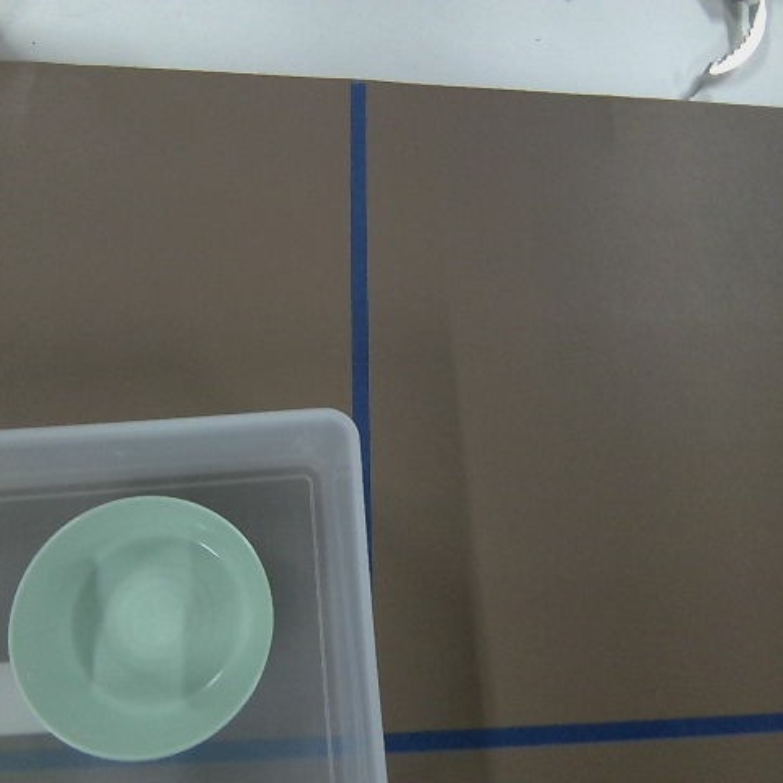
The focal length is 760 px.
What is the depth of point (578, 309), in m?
0.47
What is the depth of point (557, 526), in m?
0.43
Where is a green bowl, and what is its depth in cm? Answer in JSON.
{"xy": [142, 619], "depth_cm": 39.6}
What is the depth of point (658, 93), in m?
0.62
